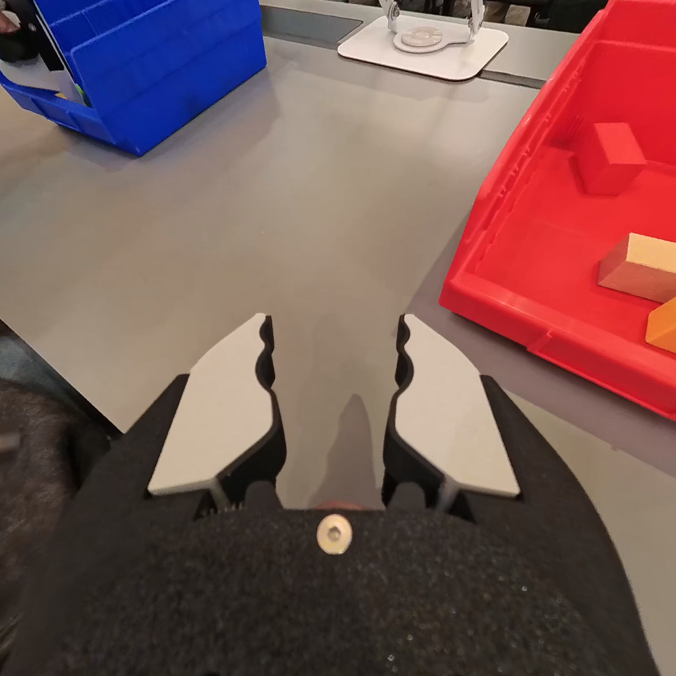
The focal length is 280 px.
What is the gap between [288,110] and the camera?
1.264ft

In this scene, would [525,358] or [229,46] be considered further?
[229,46]

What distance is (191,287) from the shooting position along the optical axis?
25.7 centimetres

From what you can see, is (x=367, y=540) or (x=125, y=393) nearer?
(x=367, y=540)

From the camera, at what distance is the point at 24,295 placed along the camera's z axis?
10.49 inches

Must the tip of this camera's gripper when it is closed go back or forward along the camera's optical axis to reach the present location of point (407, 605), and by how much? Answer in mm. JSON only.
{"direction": "back", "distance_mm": 102}

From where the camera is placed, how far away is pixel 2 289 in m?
0.272

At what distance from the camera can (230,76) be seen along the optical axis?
1.335ft

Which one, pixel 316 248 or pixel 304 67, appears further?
pixel 304 67

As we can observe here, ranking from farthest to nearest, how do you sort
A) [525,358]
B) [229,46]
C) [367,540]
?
[229,46] → [525,358] → [367,540]

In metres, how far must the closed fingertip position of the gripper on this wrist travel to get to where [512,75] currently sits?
0.484

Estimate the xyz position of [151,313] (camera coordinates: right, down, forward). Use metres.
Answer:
(-0.162, -0.022, 0.247)

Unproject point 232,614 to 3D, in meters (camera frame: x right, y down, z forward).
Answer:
(-0.015, 0.040, 0.041)

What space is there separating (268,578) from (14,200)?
20.11 inches

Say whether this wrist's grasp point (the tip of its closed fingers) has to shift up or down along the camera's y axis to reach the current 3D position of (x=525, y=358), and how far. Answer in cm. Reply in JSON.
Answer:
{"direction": "down", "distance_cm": 2.4}

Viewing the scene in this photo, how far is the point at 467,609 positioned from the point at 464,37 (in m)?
0.656

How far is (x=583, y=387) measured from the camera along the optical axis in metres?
0.194

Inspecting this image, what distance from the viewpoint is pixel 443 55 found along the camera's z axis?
417 millimetres

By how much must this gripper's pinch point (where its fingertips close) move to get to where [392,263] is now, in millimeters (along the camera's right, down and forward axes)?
(50, -57, 111)

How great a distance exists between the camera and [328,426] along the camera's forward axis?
19.4 cm

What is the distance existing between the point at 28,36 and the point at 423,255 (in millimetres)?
467

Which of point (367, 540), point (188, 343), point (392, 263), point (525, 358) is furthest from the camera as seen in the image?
point (392, 263)

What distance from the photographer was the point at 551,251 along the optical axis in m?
0.244

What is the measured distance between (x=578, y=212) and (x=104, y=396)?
0.432 meters

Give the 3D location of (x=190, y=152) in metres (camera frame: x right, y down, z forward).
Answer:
(-0.185, -0.233, 0.356)

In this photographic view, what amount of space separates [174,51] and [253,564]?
0.501m

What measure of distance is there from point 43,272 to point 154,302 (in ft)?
0.434
